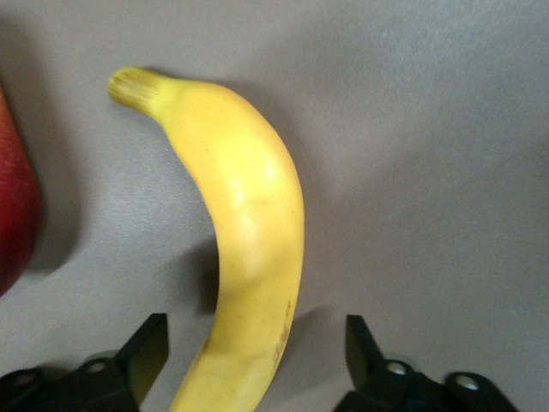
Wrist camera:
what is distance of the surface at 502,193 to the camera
Approx. 154 millimetres
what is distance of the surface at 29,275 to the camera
Approx. 174 millimetres
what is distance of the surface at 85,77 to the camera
Approx. 150 millimetres
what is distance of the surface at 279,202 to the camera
Approx. 123 millimetres
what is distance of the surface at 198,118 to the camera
Approx. 124 millimetres
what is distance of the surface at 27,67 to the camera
Approx. 150 millimetres
